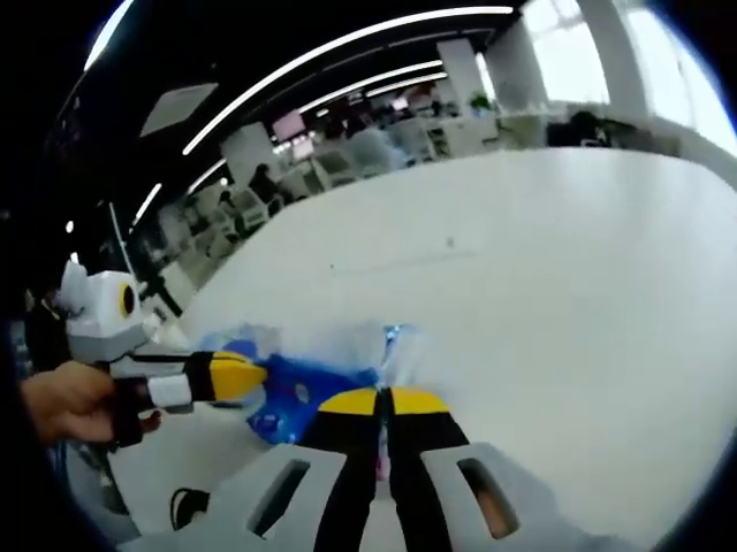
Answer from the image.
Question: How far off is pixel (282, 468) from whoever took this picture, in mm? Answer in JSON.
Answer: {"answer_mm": 47}

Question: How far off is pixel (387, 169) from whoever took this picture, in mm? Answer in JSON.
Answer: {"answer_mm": 2017}

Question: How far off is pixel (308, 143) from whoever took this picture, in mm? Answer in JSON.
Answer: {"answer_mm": 2937}

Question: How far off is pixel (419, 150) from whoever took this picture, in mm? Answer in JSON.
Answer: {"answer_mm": 2568}

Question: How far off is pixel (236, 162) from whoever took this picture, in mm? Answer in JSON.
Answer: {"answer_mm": 4047}

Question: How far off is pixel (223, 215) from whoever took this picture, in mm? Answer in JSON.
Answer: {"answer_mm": 3058}

